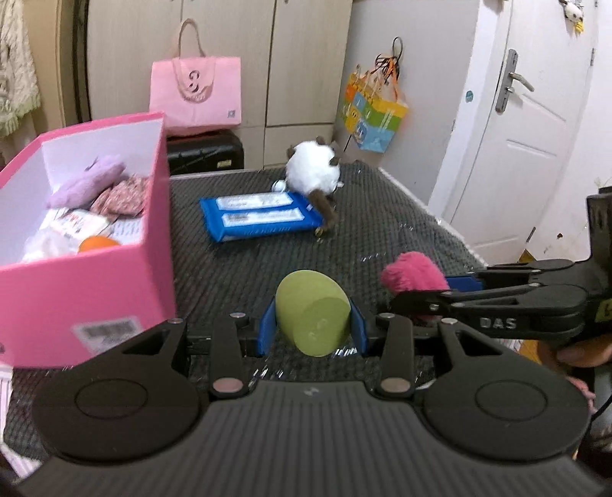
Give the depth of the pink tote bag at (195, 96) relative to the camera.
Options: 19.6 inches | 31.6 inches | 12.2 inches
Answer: 31.6 inches
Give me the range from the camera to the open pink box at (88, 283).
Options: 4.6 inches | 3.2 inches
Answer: 4.6 inches
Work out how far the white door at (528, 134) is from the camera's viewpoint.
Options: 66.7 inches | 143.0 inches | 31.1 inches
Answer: 31.1 inches
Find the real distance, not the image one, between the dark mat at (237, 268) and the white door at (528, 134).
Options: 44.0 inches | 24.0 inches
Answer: 44.0 inches
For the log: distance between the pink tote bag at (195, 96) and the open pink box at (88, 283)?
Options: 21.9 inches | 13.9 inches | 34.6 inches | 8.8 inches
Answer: 34.6 inches
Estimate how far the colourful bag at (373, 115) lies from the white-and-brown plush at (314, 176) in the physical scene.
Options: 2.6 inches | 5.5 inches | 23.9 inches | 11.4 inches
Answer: 23.9 inches
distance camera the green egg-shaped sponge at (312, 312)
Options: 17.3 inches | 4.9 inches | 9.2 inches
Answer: 4.9 inches
